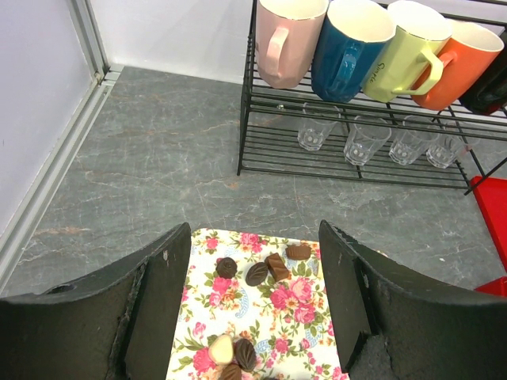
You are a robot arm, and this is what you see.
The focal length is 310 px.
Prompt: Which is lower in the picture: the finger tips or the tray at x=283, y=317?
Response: The tray at x=283, y=317.

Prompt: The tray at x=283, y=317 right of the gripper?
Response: Yes.

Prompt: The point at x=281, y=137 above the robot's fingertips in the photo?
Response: Yes.

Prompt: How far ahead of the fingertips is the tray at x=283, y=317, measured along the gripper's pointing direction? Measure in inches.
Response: 1.9

